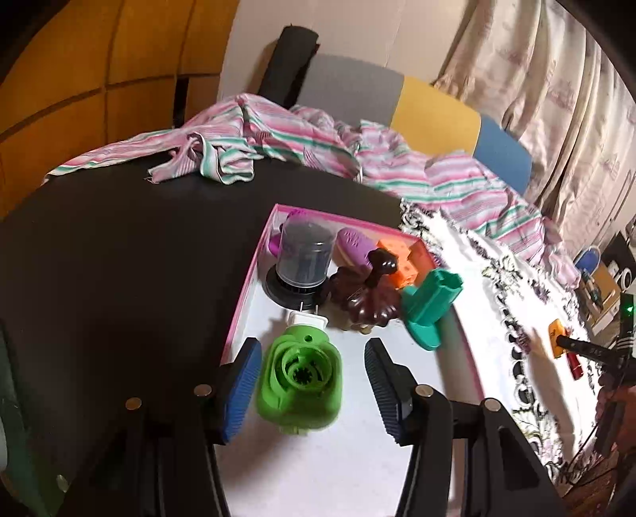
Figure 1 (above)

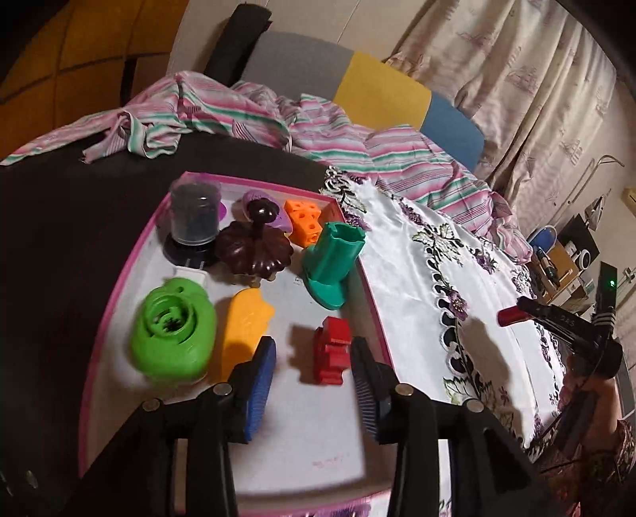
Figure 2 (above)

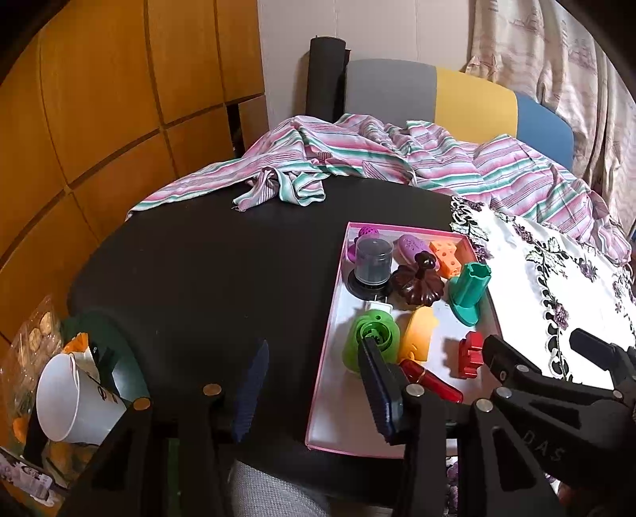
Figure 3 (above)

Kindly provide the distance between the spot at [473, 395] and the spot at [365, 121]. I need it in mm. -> about 954 millimetres
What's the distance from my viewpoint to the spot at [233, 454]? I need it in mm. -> about 176 millimetres
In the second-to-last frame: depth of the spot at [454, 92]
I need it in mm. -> about 768 millimetres
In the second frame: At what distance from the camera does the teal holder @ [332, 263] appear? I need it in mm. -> about 201 millimetres
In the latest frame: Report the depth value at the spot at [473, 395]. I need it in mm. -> about 186 millimetres
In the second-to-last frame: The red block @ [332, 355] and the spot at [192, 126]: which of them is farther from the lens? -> the spot at [192, 126]
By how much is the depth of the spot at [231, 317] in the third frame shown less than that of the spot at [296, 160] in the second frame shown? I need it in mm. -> 128 millimetres
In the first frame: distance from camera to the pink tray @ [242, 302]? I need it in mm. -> about 166 millimetres
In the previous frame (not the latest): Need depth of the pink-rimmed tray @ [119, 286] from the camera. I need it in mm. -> about 126 millimetres
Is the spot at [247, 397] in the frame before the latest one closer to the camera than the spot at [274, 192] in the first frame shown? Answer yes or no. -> yes
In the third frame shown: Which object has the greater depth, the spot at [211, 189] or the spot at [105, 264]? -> the spot at [211, 189]
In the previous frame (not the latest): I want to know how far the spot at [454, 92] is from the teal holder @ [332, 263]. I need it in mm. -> about 1233 millimetres
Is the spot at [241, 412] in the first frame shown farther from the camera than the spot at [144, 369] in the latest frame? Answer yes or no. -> no
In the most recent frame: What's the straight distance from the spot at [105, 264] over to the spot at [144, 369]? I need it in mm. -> about 306 millimetres
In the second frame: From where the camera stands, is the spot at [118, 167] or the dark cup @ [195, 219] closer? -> the dark cup @ [195, 219]
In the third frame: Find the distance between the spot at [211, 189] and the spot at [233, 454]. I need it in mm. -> about 533 millimetres
